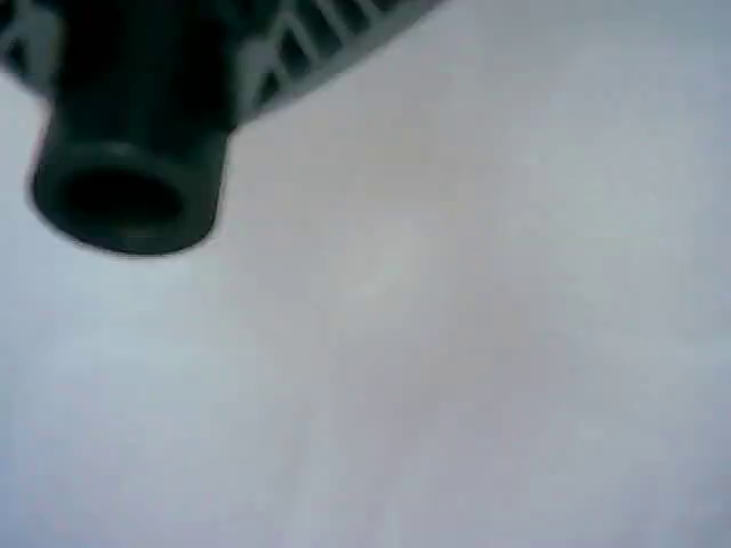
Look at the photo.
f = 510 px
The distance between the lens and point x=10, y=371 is 19.2 cm.
